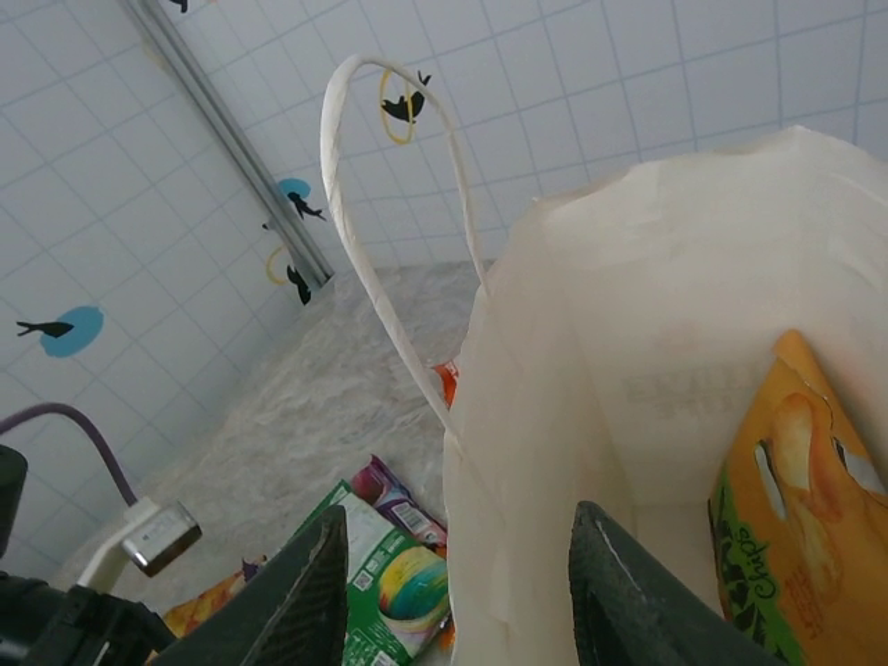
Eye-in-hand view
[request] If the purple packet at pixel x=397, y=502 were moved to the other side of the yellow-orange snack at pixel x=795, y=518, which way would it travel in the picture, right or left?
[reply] right
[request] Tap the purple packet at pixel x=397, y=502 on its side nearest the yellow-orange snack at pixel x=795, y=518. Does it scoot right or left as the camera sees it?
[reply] left
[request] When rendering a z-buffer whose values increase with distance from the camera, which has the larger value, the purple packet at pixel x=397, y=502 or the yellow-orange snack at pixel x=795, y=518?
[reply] the purple packet
